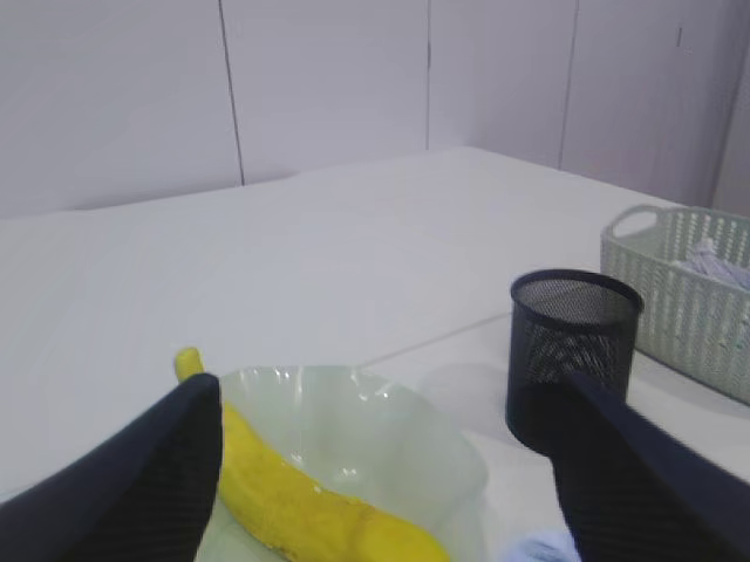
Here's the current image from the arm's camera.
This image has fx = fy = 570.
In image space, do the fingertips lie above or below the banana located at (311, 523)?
above
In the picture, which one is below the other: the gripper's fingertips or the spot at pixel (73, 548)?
the spot at pixel (73, 548)
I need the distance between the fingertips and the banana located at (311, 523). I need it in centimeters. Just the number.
21.6
